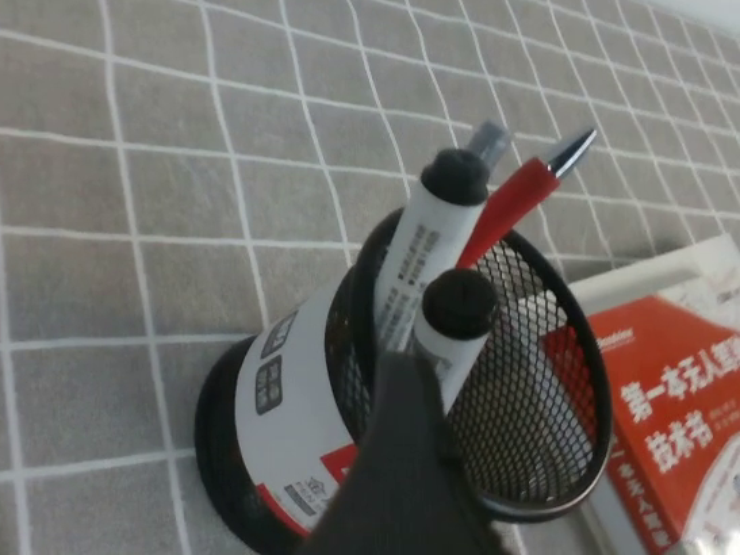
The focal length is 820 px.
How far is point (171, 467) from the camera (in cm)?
26.7
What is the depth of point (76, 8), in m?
0.334
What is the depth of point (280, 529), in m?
0.247
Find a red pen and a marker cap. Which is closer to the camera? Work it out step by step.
Red pen: pixel (510, 205), depth ≈ 23.4 cm
Marker cap: pixel (459, 301), depth ≈ 16.1 cm
Compare the depths: 16.1 < 23.4
Closer: marker cap
